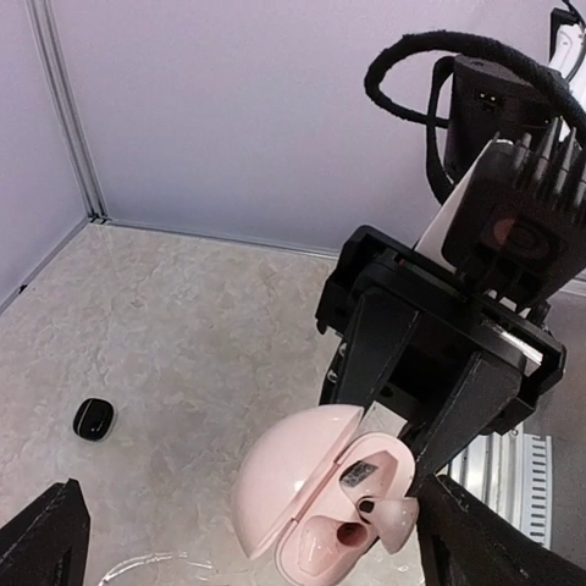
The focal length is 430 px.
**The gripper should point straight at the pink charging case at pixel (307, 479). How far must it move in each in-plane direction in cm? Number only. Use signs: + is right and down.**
1.3, -0.9

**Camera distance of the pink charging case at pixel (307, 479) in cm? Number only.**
9.1

